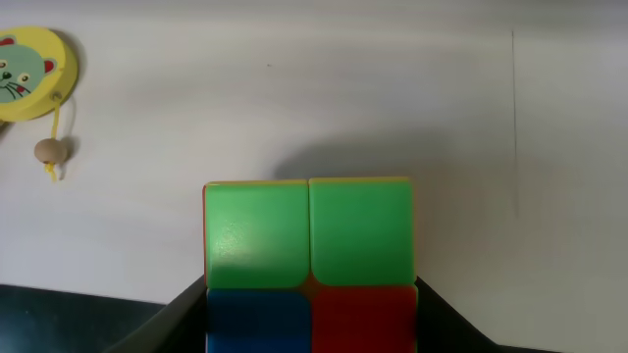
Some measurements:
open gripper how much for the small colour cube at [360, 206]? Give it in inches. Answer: Roughly 1.0 inches.
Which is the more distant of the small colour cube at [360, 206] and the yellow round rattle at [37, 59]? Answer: That's the yellow round rattle.
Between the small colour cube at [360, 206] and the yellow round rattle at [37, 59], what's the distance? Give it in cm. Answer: I get 17.5 centimetres.
